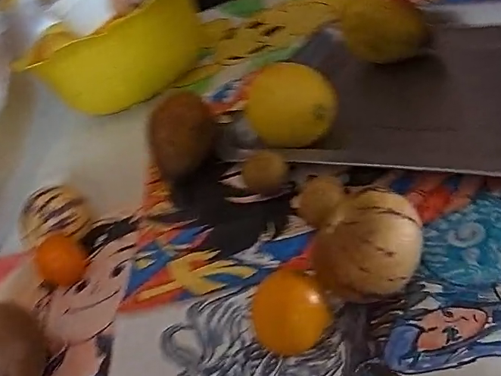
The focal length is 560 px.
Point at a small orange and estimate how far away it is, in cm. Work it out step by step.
Position in the image: (60, 257)
Opposite edges: (49, 236), (71, 286)
Apparent size = √((71 - 49)² + (286 - 236)²) = 55 px
Physical size ≈ 3.5 cm
Distance = focal length × physical size / apparent size = 560 × 3.5 / 55 = 35.6 cm
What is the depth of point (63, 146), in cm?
57.5
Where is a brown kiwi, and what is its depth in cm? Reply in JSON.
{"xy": [2, 350], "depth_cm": 27.9}
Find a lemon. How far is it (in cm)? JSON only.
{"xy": [291, 104], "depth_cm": 33.0}
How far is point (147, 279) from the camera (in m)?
0.317
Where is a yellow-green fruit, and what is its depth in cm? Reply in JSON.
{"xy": [384, 28], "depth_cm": 34.9}
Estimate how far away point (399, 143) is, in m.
0.304
